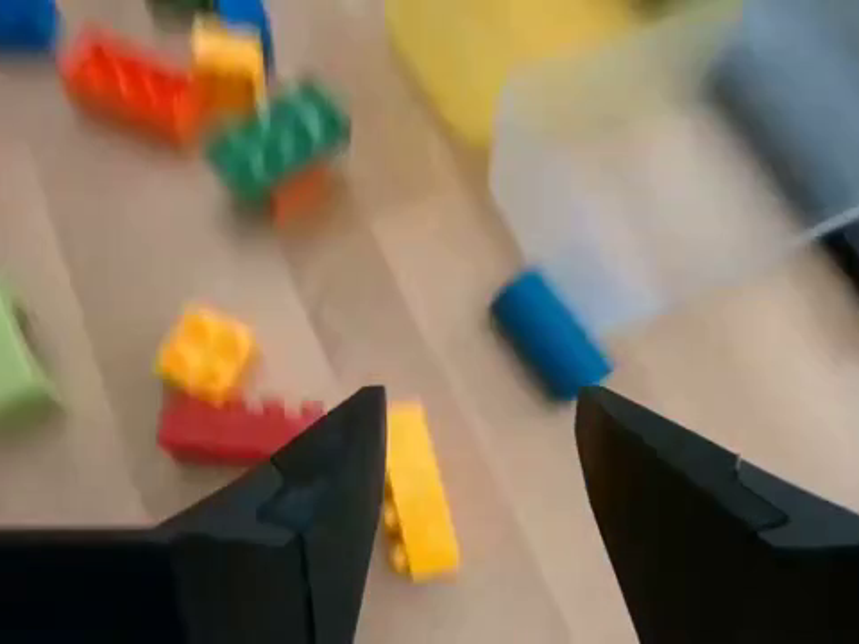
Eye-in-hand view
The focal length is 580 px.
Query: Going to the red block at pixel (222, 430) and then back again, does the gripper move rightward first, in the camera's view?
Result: No.
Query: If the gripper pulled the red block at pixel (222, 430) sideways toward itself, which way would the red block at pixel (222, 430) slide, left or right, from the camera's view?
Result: Right.
